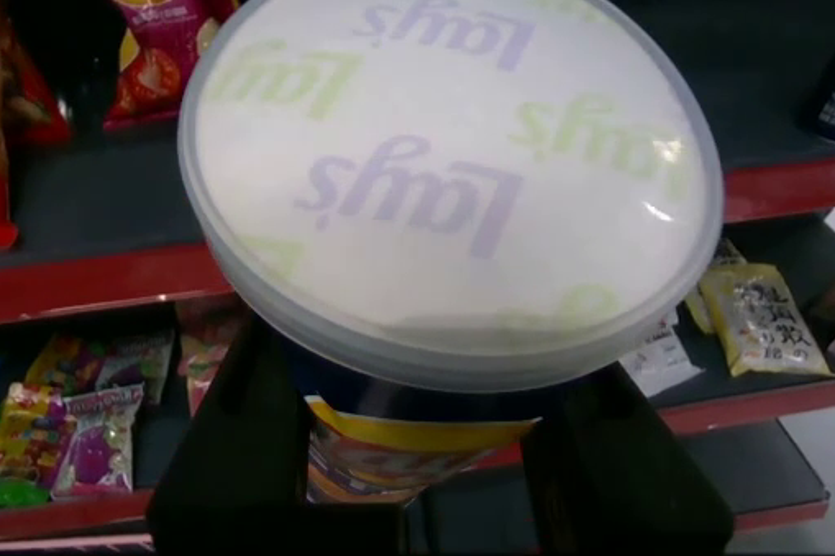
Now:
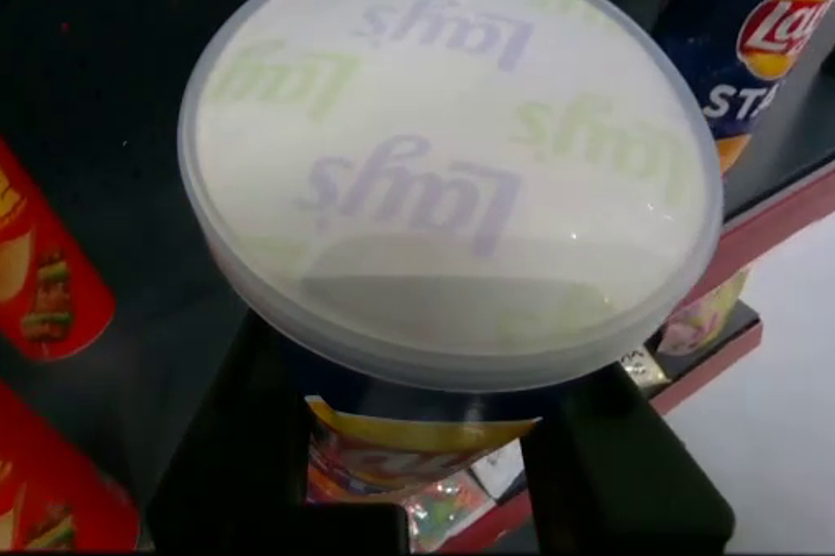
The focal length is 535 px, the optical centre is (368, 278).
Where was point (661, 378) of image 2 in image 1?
[825, 369]
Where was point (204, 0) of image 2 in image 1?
out of view
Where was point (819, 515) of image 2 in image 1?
out of view
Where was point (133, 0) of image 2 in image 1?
out of view
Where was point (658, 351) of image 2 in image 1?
[828, 347]
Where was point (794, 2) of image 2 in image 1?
out of view
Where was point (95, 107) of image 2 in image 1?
out of view
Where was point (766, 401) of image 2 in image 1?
out of view
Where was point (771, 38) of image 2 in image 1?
out of view
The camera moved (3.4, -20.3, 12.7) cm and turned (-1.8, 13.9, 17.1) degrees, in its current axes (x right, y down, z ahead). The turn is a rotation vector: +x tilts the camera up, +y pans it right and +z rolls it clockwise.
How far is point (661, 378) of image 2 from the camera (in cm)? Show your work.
Same point in image 1: (825, 369)
Lens distortion: small
Corrected for the turn = (825, 369) rotated by (1.8, -13.9, -17.1) degrees = (640, 240)
Shift in y = 240 - 378 = -138 px
Pixels from centre = 240 - 278 = -38 px
Depth = (focal length * move down - pixels from centre * move ahead) / shift = (535 * (-20.3) - (-38) * 12.7) / (-138) = (-10860.5 - (-482.6)) / (-138) = -10377.9 / (-138) = 75.2 cm
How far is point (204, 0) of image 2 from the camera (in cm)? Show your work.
Same point in image 1: out of view, so can't triangulate
Estimated depth ~ 39.0 cm
